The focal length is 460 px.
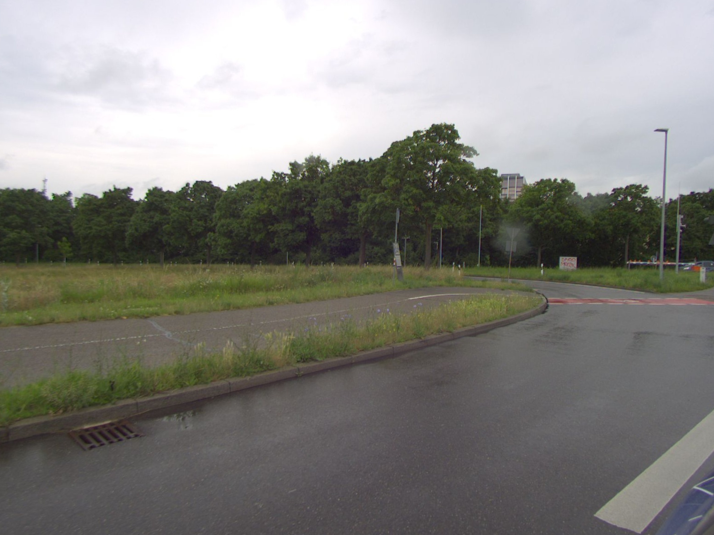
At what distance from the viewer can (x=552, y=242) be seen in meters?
72.9

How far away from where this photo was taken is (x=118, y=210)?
76.9 m

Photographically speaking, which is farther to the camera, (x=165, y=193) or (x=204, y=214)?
(x=165, y=193)

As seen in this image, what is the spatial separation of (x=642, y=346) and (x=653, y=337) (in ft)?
3.92

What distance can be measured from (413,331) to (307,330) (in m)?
1.88

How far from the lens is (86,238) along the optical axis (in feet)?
249

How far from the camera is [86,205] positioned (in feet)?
253

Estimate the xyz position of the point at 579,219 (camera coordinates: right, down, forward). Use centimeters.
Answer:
(2927, -616, 6164)

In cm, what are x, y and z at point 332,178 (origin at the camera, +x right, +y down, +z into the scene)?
(-233, -796, 4246)

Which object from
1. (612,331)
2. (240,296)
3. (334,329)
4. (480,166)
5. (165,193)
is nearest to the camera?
(334,329)

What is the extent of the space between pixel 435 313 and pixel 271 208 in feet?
130

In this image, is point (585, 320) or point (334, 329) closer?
point (334, 329)

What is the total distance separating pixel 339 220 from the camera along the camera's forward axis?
143 ft

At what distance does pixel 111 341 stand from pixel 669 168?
2962 centimetres

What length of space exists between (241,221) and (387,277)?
38.8 meters

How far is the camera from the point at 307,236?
50.6m

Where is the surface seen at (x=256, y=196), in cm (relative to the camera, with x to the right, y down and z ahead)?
(-1165, -785, 5245)

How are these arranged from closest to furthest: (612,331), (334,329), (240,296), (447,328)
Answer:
(334,329), (447,328), (612,331), (240,296)

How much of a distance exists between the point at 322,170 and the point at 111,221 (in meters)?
45.1

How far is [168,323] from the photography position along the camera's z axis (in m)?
7.97

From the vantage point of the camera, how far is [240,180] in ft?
205

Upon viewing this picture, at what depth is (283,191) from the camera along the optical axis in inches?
1858
